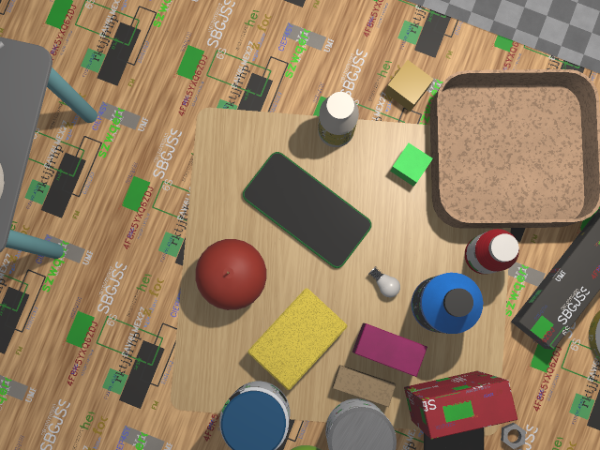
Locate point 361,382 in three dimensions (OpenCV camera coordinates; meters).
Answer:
(0.072, 0.184, 1.083)

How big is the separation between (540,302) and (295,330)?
0.287 m

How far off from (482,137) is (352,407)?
14.59 inches

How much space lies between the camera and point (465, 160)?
112.9 cm

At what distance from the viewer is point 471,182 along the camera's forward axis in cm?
112.7

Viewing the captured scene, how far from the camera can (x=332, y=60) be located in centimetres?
114.6

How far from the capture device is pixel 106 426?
110.2 cm

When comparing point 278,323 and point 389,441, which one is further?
point 278,323

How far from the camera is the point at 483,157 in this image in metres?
1.129

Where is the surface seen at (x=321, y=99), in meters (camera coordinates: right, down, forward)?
(0.026, -0.155, 1.141)

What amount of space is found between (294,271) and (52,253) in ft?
0.944

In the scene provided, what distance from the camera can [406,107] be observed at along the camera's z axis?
113.3 centimetres

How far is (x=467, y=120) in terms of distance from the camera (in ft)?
3.721

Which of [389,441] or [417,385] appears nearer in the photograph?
[389,441]

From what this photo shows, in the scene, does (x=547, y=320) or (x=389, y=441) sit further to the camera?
(x=547, y=320)

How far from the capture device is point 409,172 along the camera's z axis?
3.595ft

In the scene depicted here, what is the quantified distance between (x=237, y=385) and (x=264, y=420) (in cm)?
13.2
